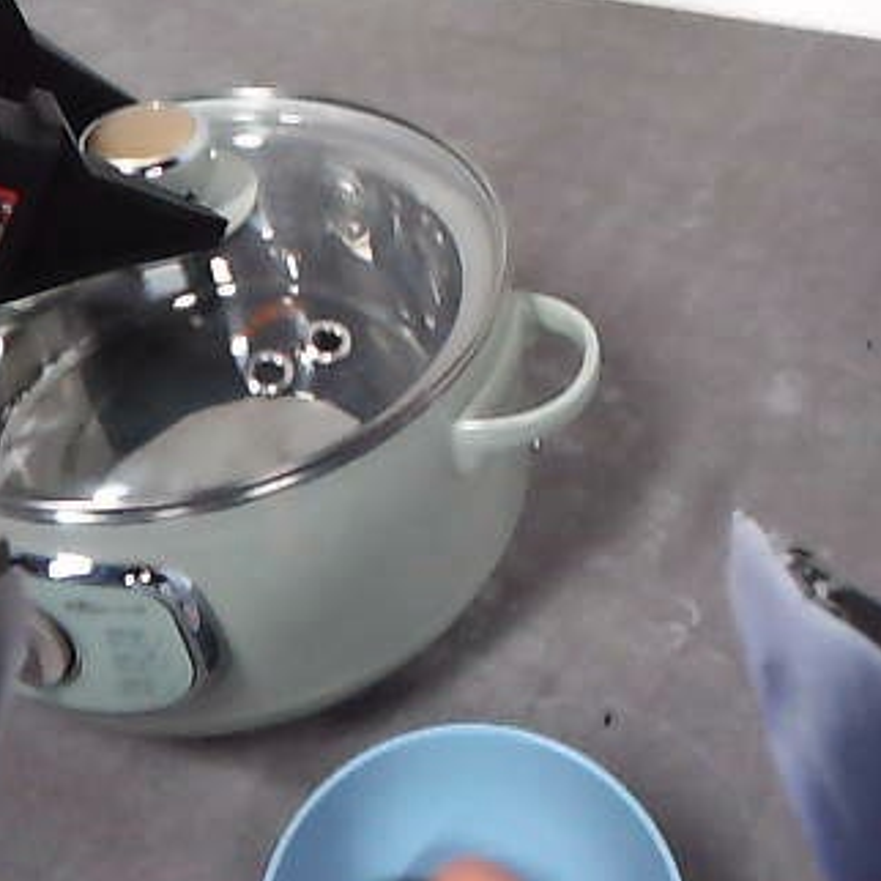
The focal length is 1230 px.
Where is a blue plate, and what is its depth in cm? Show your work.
Location: (458, 789)
Edges: (272, 859), (671, 859)
Size in pixels = 671 − 272 = 399 px
Actual size ≈ 11.4 cm
Depth = focal length × actual size ÷ size in pixels = 1230 × 11.4 ÷ 399 = 35.1 cm
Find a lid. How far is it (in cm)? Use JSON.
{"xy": [195, 378], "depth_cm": 54.9}
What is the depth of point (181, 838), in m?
0.425
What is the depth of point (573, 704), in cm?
45.0
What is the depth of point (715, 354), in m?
0.580
